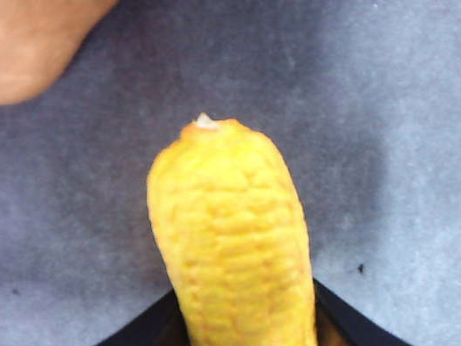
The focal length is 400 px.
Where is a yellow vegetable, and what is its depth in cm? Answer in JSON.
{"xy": [234, 255], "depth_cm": 9.9}
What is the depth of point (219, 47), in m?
0.131
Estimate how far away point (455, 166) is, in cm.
15.5
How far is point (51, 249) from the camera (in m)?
0.127
